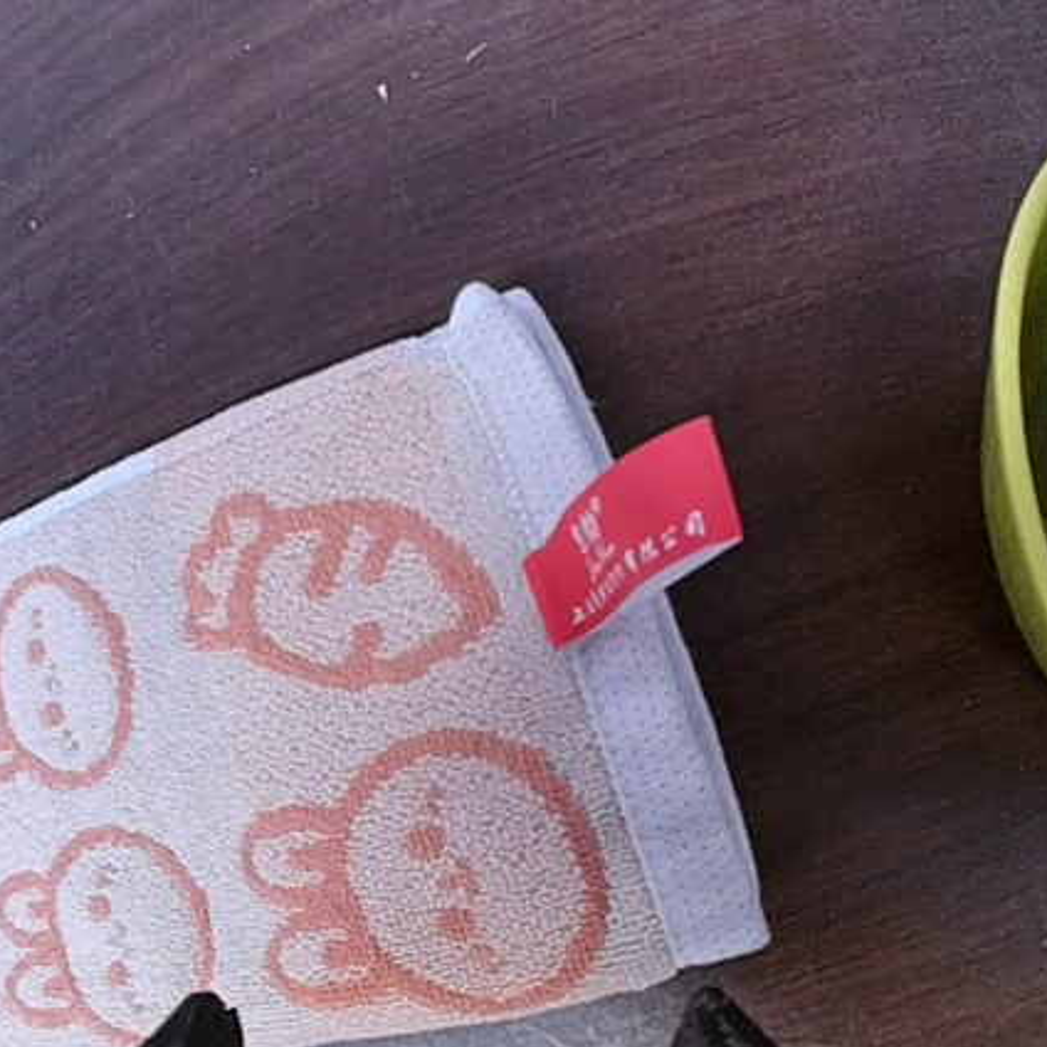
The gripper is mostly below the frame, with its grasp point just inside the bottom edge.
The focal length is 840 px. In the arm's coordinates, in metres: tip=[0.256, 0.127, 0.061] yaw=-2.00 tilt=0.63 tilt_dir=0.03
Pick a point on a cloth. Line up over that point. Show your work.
Cloth: pixel (233, 722)
Spot straight below the gripper: (538, 935)
Error right in the image: about -0.060 m
Error up in the image: about 0.038 m
Image right, in the arm's axes = (cos(yaw), sin(yaw)) = (cos(-2.00), sin(-2.00)) = (-0.416, -0.909)
Image up, in the arm's axes = (-sin(yaw), cos(yaw)) = (0.909, -0.416)
Move = error right * image right + error up * image up = -0.060 * (-0.416, -0.909) + 0.038 * (0.909, -0.416) = (0.060, 0.039) m
New position = tip + move = (0.256, 0.127) + (0.060, 0.039) = (0.316, 0.166) m
Length of the move = sqrt(0.060^2 + 0.039^2) = 0.072 m
Lined up to begin with (within 0.02 m)? 0.072 >= 0.02, so no
